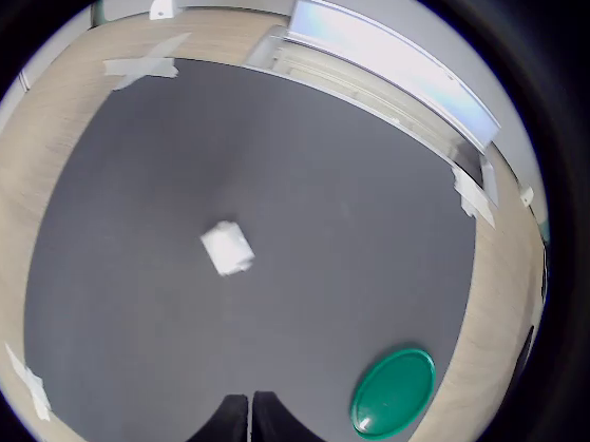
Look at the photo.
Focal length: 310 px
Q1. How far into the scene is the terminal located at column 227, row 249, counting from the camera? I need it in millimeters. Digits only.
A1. 184

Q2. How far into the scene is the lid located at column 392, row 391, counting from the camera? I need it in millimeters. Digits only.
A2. 180

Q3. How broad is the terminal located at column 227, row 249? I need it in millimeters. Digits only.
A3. 24

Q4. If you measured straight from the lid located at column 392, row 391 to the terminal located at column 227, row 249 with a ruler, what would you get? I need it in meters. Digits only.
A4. 0.169

